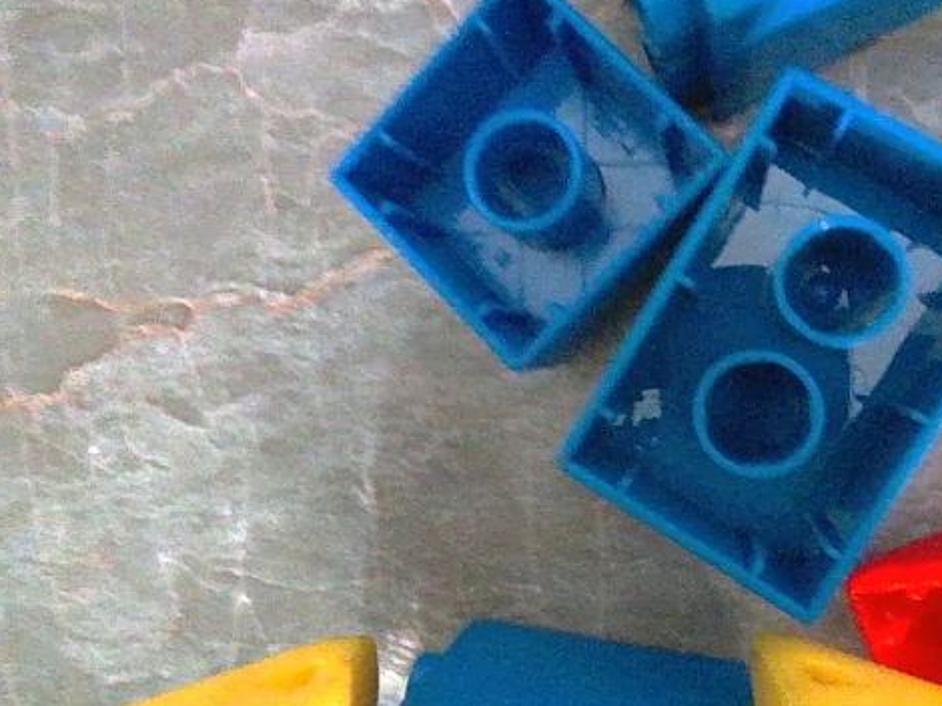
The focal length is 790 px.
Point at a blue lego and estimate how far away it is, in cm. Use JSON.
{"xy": [528, 167], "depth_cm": 9.3}
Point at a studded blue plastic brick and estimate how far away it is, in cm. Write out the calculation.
Pixel: (848, 275)
Edges: (684, 543), (933, 143)
Span in the image = √((933 − 684)² + (543 − 143)²) = 471 px
True span ≈ 4.6 cm
Depth = focal length × true span ÷ span in the image = 790 × 4.6 ÷ 471 = 7.7 cm
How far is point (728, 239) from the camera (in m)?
0.090
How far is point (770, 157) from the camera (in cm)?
8.4
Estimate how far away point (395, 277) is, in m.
0.112
